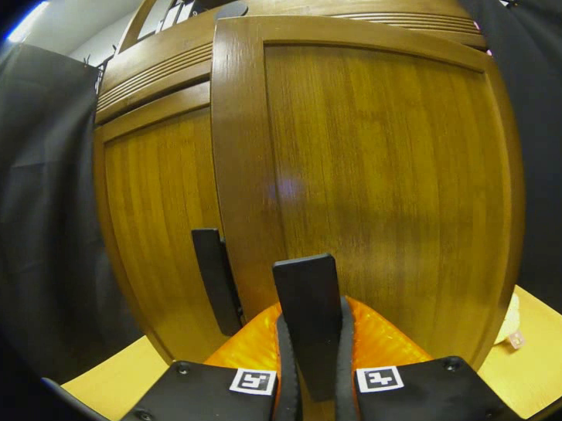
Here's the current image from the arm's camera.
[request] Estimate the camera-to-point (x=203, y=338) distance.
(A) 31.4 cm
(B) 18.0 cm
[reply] A
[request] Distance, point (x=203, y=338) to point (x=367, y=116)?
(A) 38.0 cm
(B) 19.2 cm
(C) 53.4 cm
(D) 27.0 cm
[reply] A
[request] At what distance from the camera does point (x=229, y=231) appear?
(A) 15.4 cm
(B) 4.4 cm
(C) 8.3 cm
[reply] A
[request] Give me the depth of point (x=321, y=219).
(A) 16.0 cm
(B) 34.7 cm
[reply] A
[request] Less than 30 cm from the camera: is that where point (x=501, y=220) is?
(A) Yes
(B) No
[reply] A
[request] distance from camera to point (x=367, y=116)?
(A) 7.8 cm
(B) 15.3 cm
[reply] B
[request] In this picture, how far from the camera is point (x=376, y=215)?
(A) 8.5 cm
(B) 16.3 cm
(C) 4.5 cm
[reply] B
